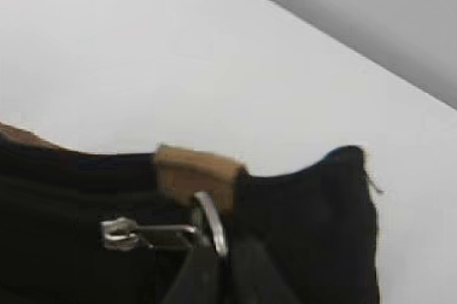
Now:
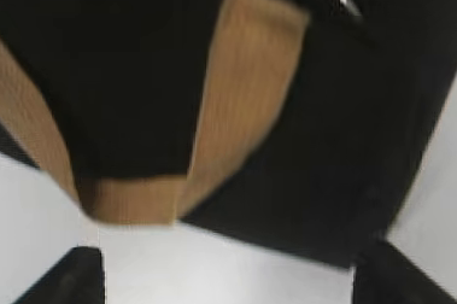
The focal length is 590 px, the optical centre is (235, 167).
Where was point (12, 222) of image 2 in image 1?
out of view
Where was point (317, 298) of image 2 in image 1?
out of view
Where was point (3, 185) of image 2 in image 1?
out of view
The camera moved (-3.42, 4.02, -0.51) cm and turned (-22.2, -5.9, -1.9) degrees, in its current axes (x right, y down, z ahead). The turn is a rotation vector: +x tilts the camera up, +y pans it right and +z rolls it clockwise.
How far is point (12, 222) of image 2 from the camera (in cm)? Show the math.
In image 1: out of view, so can't triangulate
Depth ≈ 29.9 cm
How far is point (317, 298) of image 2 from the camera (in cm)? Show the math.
In image 1: out of view, so can't triangulate
Depth ≈ 26.8 cm
